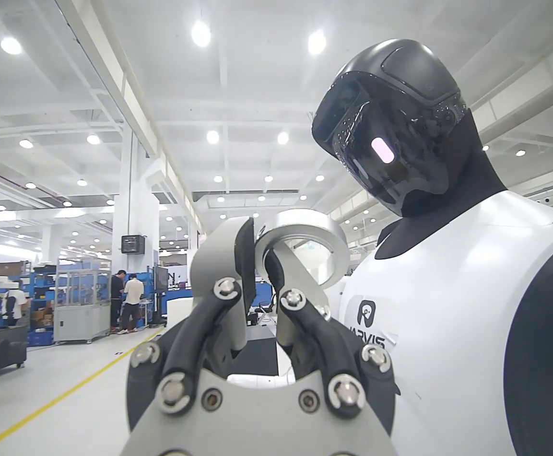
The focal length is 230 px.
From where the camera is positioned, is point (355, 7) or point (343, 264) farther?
point (355, 7)

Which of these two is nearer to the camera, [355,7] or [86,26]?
[86,26]

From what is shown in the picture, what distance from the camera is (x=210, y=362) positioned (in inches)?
2.80

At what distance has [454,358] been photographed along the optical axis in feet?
0.615

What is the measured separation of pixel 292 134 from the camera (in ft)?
18.018

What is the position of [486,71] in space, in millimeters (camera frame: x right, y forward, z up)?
(3755, 4067, 2805)

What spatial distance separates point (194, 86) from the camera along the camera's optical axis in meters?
4.045

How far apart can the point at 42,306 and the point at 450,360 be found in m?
7.061

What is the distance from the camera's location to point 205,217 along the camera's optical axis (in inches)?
322.96

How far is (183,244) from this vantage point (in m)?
7.708

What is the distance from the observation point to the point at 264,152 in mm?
6041

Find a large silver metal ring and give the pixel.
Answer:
(326, 228)

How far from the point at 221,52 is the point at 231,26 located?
0.403 metres

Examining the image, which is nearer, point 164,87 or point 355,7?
point 355,7

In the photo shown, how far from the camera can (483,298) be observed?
7.51 inches

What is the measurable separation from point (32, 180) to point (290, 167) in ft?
22.480

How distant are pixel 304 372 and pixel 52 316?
7.083m

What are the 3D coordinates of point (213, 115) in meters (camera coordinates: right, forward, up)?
(-1.288, 4.668, 2.296)
